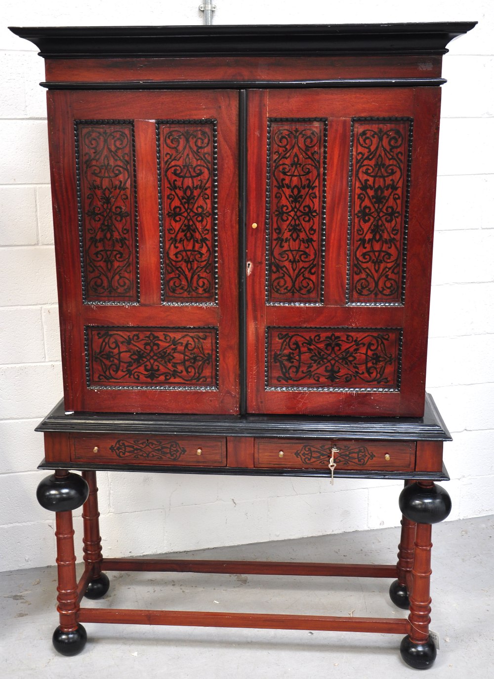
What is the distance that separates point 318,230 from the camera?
2.27m

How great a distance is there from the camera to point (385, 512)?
138 inches

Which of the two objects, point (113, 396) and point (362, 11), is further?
point (362, 11)

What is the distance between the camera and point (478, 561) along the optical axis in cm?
321

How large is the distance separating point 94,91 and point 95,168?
0.24 meters

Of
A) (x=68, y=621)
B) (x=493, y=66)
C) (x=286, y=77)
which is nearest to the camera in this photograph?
(x=286, y=77)

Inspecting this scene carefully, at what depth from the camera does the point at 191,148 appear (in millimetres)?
2234

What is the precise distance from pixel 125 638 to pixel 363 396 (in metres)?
1.35

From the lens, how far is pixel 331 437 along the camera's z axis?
2.33m

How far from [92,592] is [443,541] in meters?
1.69

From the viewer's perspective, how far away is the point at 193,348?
93.8 inches

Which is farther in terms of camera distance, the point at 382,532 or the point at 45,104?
the point at 382,532

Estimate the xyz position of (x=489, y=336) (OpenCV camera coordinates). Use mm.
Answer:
(1174, -17, 3350)

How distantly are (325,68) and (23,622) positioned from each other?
2.39 m

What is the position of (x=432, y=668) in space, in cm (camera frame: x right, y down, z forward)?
(68, 121, 253)

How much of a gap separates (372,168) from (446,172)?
3.53 ft

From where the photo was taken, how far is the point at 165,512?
3326mm

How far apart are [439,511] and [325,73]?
4.88 feet

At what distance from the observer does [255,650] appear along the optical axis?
104 inches

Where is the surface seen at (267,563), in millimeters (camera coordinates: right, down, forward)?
(83, 930, 2867)

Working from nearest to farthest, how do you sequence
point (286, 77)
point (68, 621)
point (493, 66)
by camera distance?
point (286, 77)
point (68, 621)
point (493, 66)

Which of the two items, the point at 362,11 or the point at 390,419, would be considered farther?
the point at 362,11

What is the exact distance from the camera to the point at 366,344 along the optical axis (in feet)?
7.68
